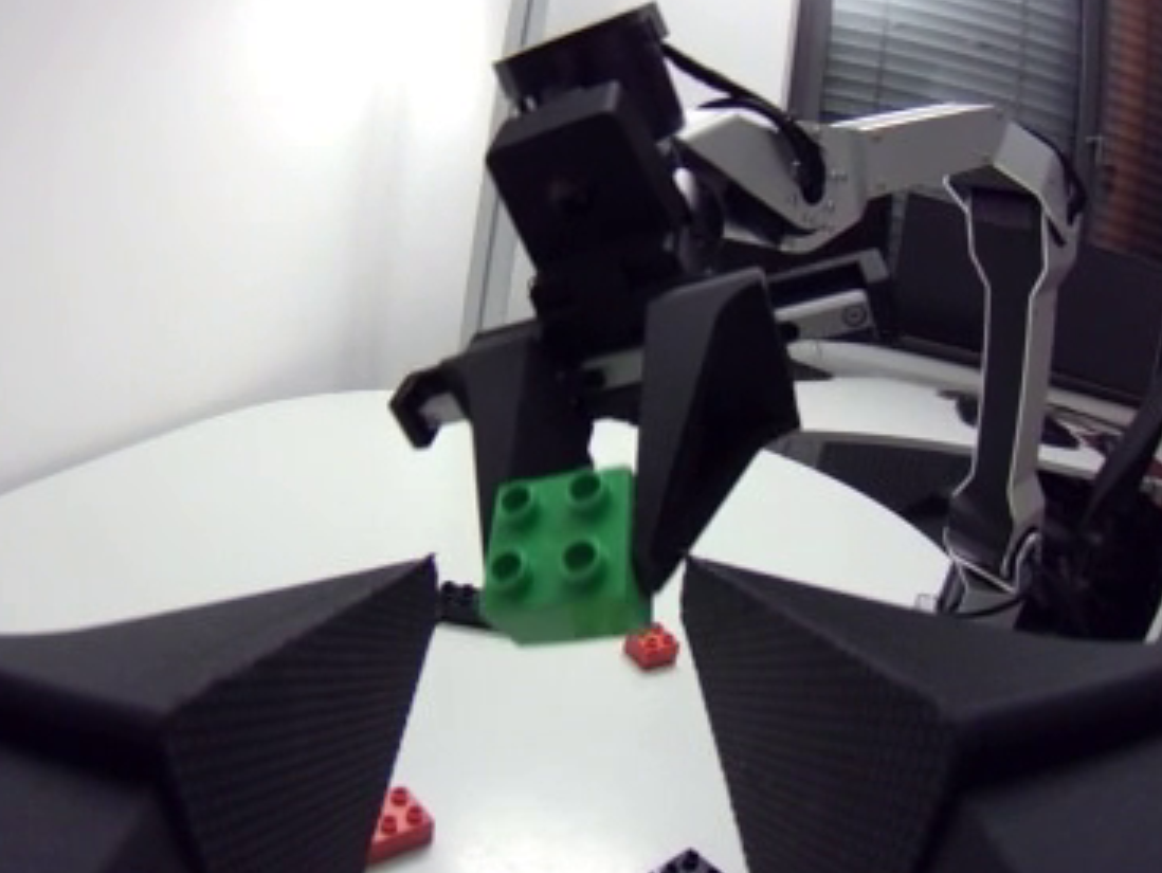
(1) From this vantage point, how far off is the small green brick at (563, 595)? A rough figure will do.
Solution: 0.14 m
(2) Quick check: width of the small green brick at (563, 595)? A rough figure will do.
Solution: 0.03 m
